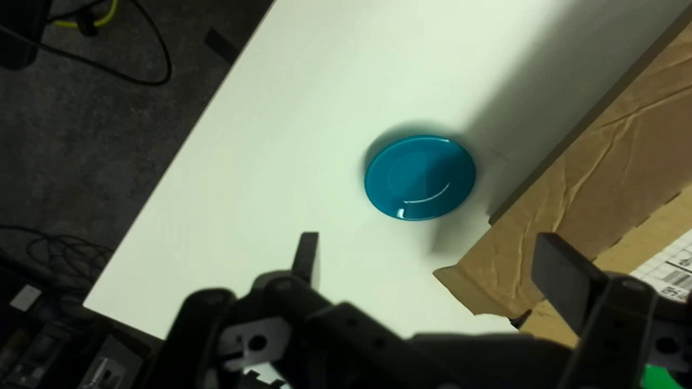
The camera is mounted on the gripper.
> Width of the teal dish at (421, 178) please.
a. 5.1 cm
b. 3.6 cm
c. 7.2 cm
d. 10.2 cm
d.
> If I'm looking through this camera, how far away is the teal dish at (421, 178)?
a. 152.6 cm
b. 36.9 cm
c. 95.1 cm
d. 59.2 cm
b.
